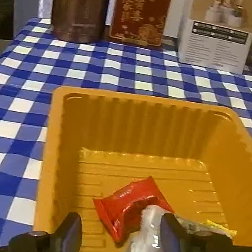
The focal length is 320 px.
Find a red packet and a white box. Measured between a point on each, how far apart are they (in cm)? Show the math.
Red packet: pixel (131, 205), depth ≈ 26.3 cm
White box: pixel (225, 19), depth ≈ 54.2 cm
Gap across the image ≈ 33.6 cm
Depth gap = 54.2 - 26.3 = 27.9 cm
Straight-line distance = √(gap across the image² + depth gap²) = √(33.6² + 27.9²) = 43.7 cm
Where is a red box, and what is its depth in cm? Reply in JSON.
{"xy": [143, 4], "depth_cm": 56.9}
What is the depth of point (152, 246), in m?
0.238
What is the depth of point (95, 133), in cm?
35.5
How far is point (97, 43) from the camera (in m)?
0.607
